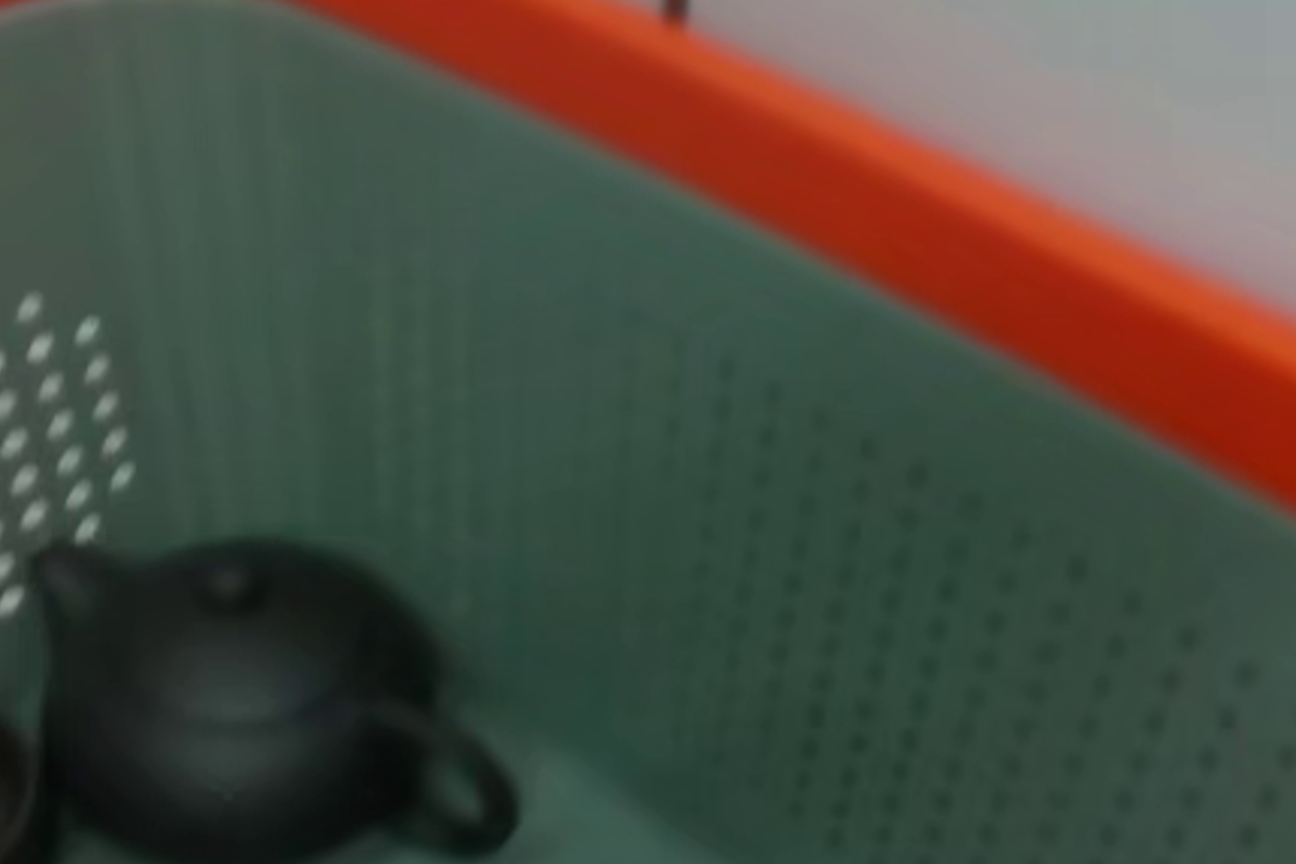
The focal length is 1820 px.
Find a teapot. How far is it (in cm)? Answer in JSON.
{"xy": [240, 720], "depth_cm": 36.8}
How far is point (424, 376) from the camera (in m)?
0.378
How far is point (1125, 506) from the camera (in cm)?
27.7
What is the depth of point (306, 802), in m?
0.369
